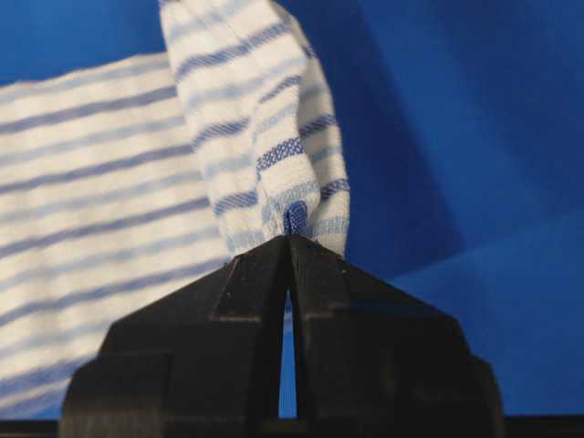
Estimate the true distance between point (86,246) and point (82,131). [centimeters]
5.1 cm
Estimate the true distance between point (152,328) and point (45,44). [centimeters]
22.7 cm
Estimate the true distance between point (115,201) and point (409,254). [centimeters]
12.3 cm
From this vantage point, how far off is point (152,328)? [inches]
3.2 in
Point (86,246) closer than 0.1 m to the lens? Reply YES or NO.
NO
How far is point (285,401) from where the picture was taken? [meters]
0.221 m
